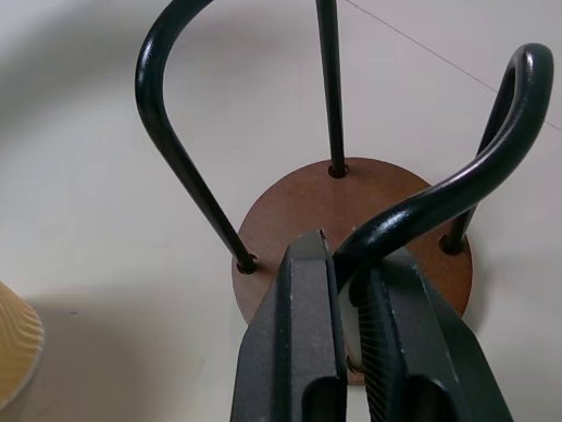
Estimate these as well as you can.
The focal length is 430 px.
Camera distance of the point at (484, 177)?
A: 2.1 centimeters
B: 12.5 centimeters
C: 6.9 centimeters
D: 3.8 centimeters
C

Say how far the point at (420, 312) is from the point at (484, 177).
A: 2.4 centimeters
B: 0.5 centimeters
C: 0.2 centimeters
D: 1.1 centimeters
A

How far away from the viewer does the point at (382, 181) sit?
A: 11.1 centimeters
B: 20.2 centimeters
C: 6.1 centimeters
D: 3.3 centimeters
B

Who is nearer to the camera, the point at (47, 30) or the point at (45, 292)?
A: the point at (45, 292)
B: the point at (47, 30)
A

depth from camera for the point at (420, 312)
A: 29.3 centimeters
B: 13.9 centimeters
C: 61.8 centimeters
D: 6.6 centimeters
D

Is it the case that the point at (390, 19) lies farther from the camera than the point at (498, 152)?
A: No
B: Yes
B

what is distance between the point at (498, 152) and the point at (45, 292)
A: 14.4 centimeters
B: 21.8 centimeters
C: 33.1 centimeters
D: 50.2 centimeters
B

Length of the straight line joining the point at (390, 19) and the point at (382, 181)?
A: 16.5 centimeters
B: 35.5 centimeters
C: 7.7 centimeters
D: 3.6 centimeters
A

